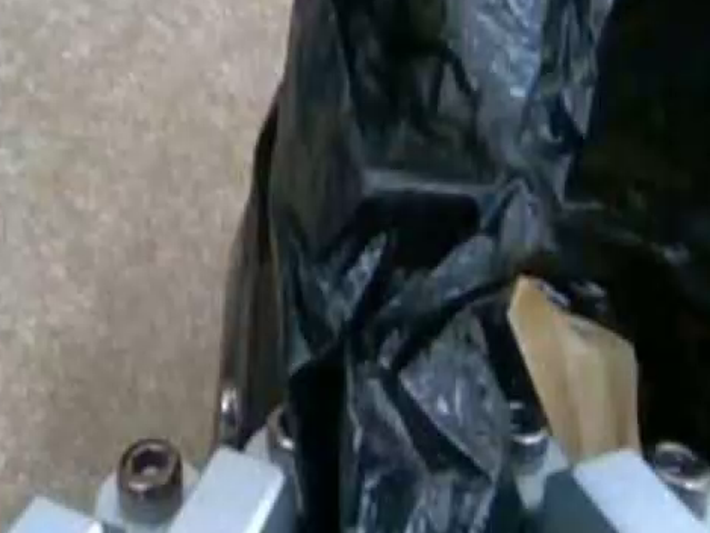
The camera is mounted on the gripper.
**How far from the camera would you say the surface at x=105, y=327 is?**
~0.395 meters

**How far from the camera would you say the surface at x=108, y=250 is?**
~0.408 meters

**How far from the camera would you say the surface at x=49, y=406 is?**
~0.367 meters

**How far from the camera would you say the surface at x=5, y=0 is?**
~0.423 meters

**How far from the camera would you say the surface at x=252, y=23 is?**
~0.520 meters

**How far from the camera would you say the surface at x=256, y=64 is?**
~0.511 meters

